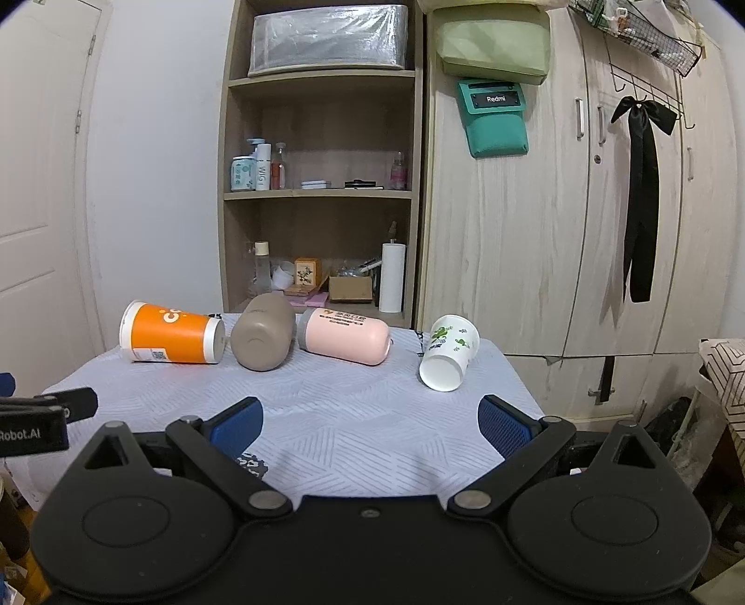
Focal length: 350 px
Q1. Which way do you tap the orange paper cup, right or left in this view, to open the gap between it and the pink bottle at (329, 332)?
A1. left

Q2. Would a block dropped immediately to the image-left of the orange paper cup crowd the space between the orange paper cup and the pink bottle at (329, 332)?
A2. no

